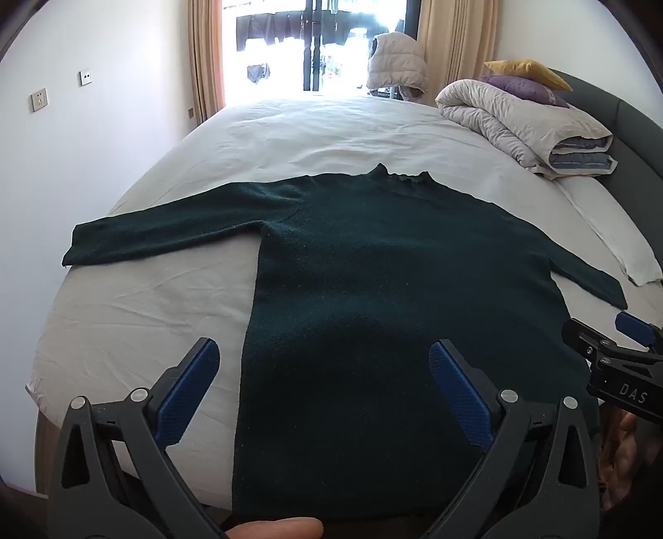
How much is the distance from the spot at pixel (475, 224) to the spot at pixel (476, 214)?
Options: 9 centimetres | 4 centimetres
4 centimetres
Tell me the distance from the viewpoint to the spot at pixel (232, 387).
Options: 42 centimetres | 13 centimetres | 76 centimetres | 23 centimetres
23 centimetres
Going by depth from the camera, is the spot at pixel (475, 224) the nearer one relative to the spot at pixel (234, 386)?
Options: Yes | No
No
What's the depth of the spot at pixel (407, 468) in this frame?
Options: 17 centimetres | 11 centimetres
17 centimetres
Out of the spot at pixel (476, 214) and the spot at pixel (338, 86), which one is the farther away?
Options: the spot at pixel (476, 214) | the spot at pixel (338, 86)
the spot at pixel (338, 86)
